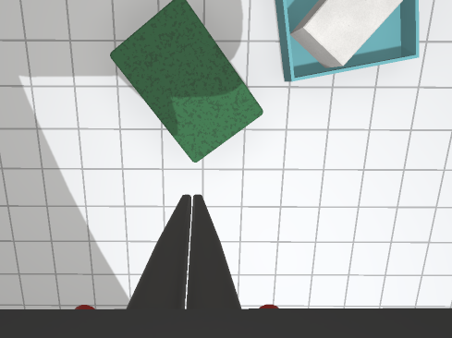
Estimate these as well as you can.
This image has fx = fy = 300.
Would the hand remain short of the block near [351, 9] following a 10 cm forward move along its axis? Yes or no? No.
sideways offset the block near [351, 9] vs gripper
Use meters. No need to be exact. 0.10 m right.
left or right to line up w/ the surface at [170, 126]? Left.
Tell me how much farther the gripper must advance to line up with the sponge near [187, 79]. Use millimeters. 66 mm.
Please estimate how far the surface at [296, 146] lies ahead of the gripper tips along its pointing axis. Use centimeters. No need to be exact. 10 cm.
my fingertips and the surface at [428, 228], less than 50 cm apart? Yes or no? Yes.
